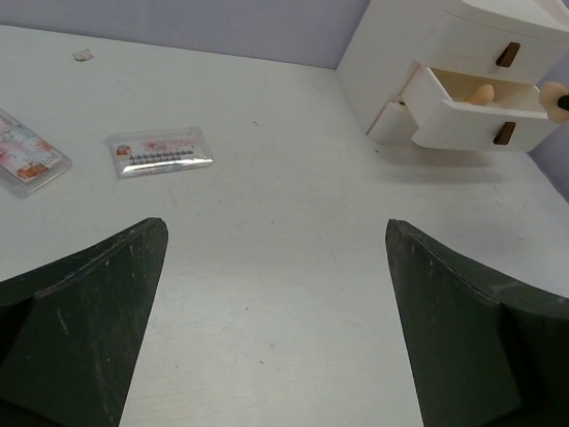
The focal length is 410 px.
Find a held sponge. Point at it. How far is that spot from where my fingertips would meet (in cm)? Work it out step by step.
Where the fingertips would meet: pixel (273, 228), depth ≈ 14.9 cm
Held sponge: pixel (554, 99), depth ≈ 50.6 cm
Forward = object depth - fingertip depth = 50.6 - 14.9 = 35.7 cm
Right of the fingertips ≈ 34.0 cm
Down from the fingertips ≈ -12.2 cm
Distance = √(forward² + right² + down²) = √(35.7² + 34.0² + (-12.2)²) = 50.8 cm
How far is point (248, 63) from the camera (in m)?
0.706
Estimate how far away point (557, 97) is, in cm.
50.4
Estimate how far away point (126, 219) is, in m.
0.441
